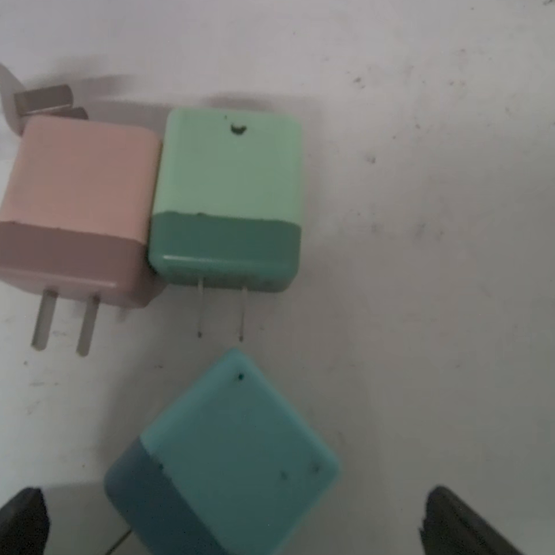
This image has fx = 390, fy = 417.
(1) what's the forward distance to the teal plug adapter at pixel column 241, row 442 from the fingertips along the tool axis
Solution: Looks like 0.6 centimeters.
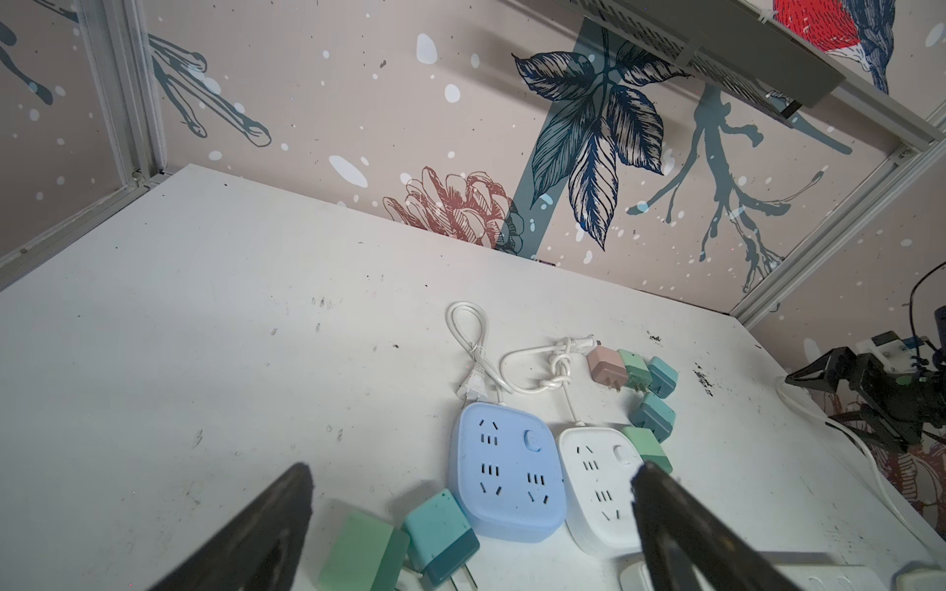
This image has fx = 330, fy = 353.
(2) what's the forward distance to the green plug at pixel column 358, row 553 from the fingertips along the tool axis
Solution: Looks like 5.6 centimeters.
